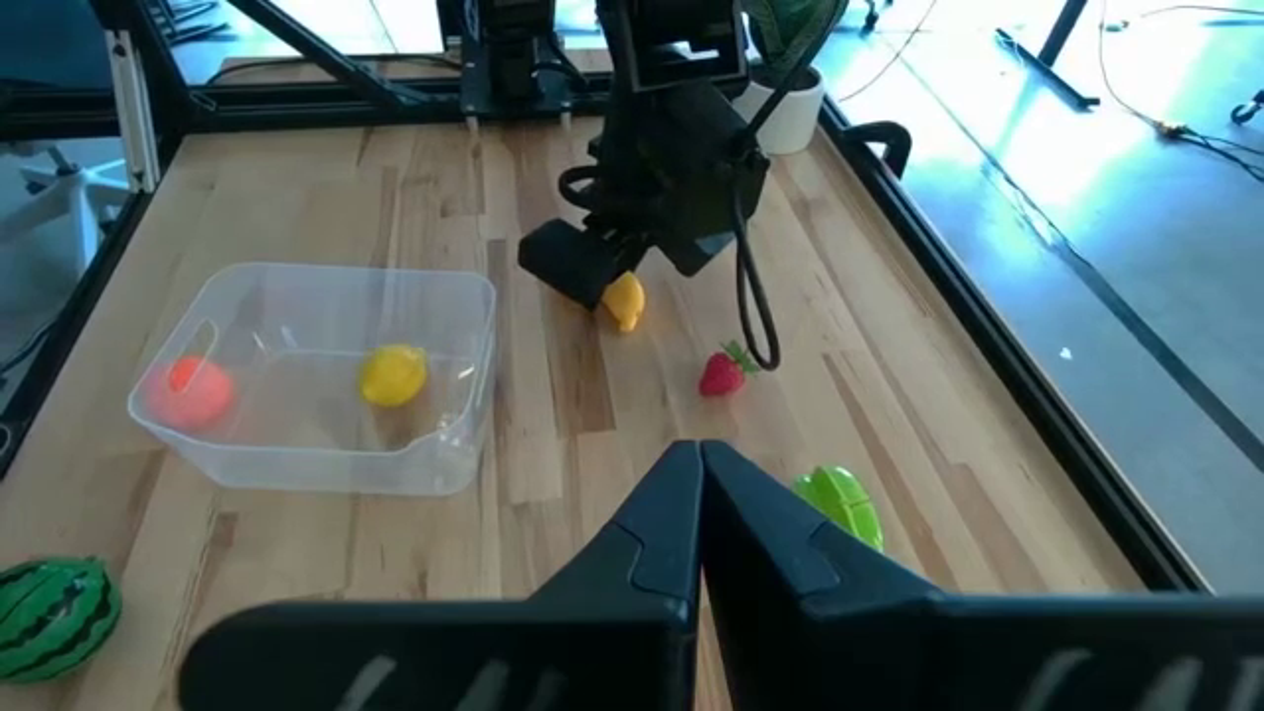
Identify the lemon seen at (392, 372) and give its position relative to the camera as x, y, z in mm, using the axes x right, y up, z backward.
-174, -10, -450
